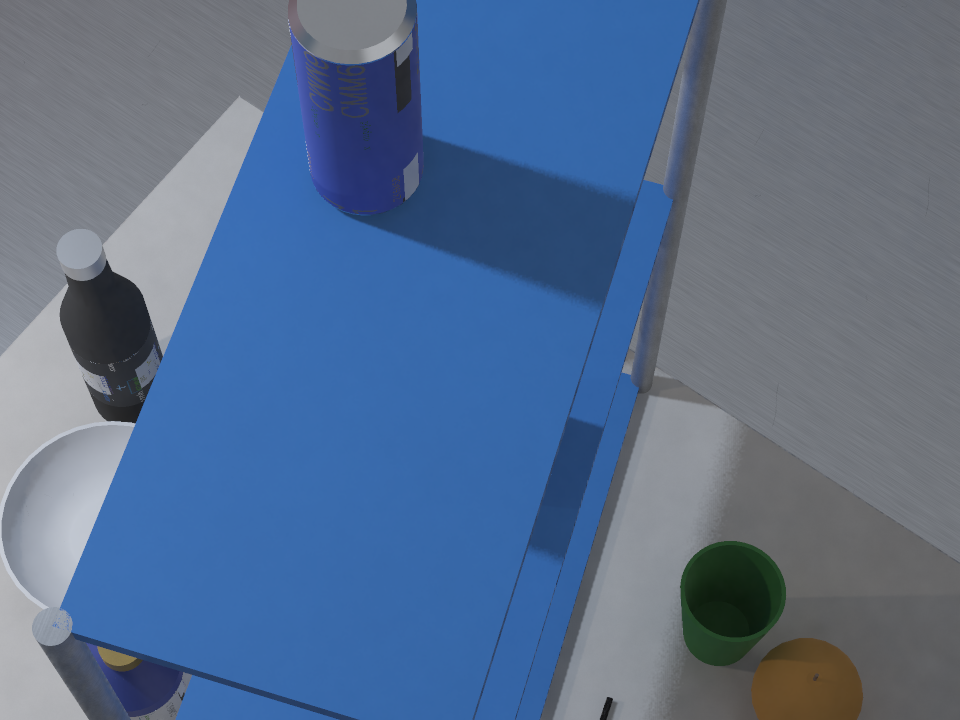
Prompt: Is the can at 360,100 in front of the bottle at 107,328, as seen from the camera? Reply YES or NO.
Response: YES

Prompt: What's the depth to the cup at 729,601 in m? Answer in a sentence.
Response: The distance from the camera to the cup at 729,601 comes out to 1.47 meters.

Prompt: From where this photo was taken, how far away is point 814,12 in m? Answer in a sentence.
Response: From the look of it, point 814,12 is 2.60 meters from the camera.

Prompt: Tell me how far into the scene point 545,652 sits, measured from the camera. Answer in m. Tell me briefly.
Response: The distance between the lens and point 545,652 is 1.45 meters.

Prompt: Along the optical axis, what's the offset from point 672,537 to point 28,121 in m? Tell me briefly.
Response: Relative to point 672,537, point 28,121 is further back by 1.03 meters.

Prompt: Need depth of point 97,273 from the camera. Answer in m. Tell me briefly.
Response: Point 97,273 lies at roughly 1.34 meters from the camera.

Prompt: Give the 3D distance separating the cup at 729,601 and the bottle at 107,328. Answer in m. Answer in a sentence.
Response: The distance from the cup at 729,601 to the bottle at 107,328 is 0.48 meters.

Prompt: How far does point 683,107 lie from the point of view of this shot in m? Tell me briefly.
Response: Point 683,107 is at a depth of 1.18 meters.

